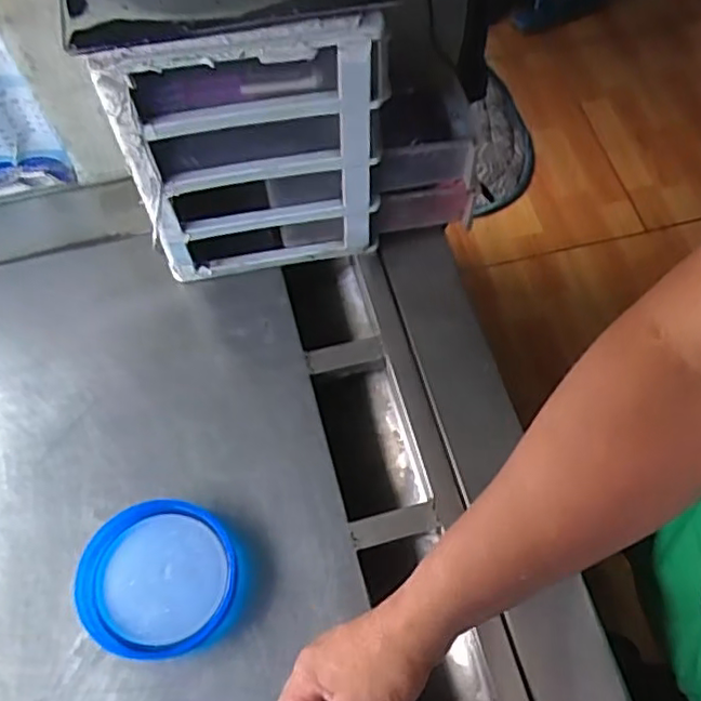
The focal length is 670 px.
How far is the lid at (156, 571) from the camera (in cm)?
55.6
